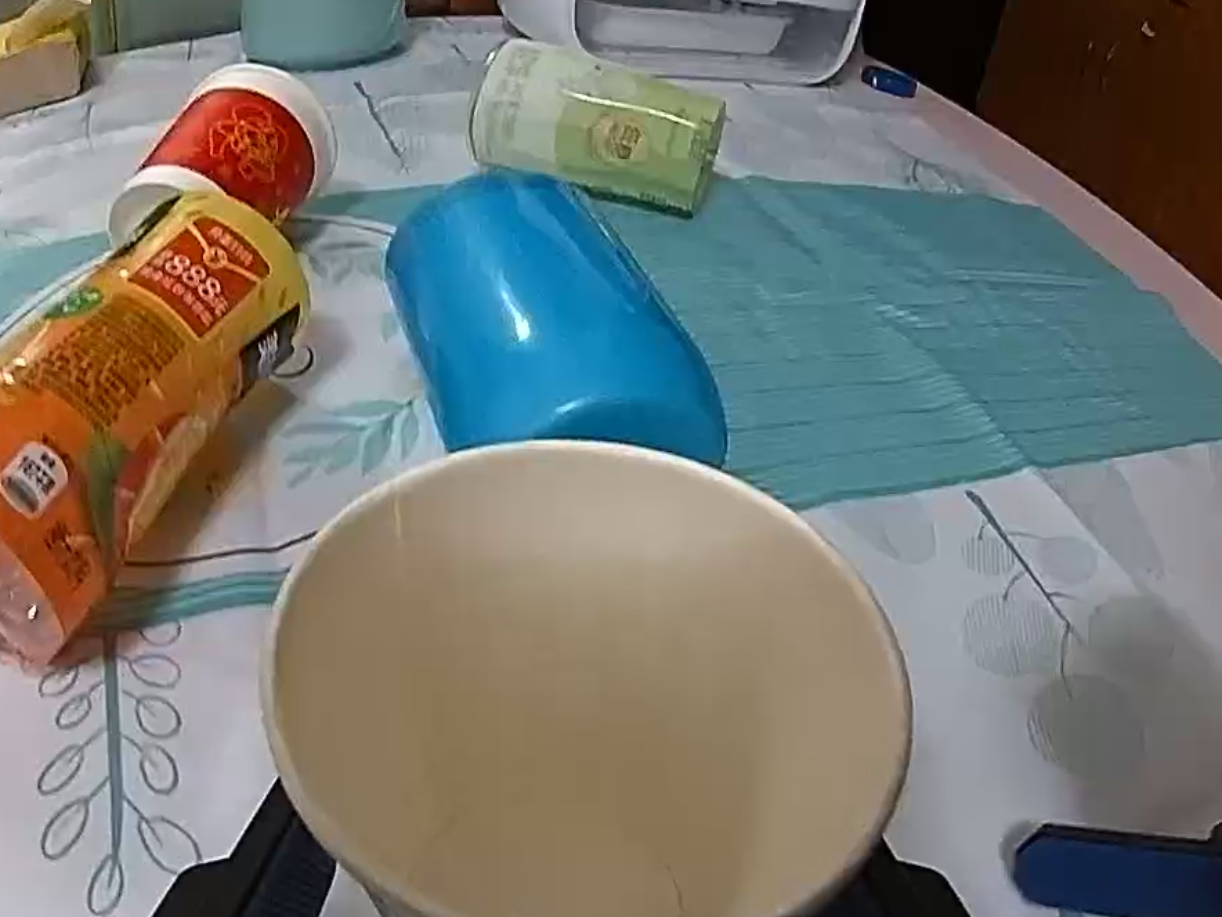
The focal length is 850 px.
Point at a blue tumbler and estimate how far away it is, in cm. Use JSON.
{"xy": [548, 322], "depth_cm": 19.1}
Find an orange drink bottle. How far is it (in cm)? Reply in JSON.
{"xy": [98, 421], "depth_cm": 16.1}
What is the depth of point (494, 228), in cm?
21.2
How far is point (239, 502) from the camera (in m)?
0.216
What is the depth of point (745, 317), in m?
0.303
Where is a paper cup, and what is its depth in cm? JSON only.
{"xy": [585, 712], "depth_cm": 13.4}
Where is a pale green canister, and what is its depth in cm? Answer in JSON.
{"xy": [596, 125], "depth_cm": 32.1}
